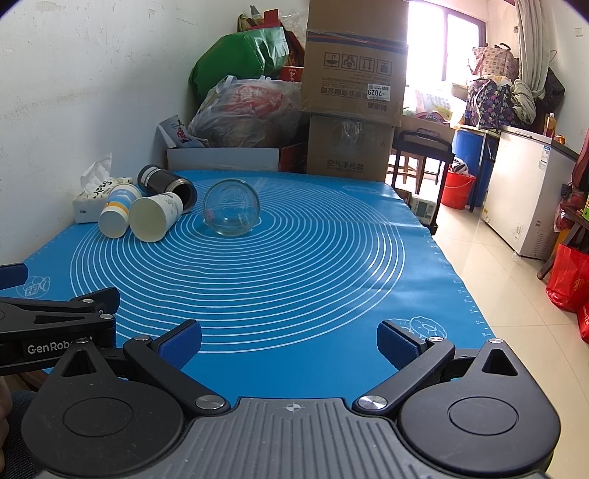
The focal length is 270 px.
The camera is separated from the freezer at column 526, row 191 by 1.32 metres.
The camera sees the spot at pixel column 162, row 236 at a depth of 0.36 metres.
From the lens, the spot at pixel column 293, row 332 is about 0.24 metres away.
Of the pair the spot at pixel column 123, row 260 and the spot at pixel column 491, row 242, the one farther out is the spot at pixel column 491, row 242.
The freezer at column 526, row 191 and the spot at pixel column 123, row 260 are 2.10 metres apart.
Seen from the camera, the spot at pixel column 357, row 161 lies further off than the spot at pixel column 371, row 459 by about 0.70 metres.
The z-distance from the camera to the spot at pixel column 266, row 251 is 0.36 metres.
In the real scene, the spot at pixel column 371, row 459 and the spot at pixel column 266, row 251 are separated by 0.33 metres, point to point.
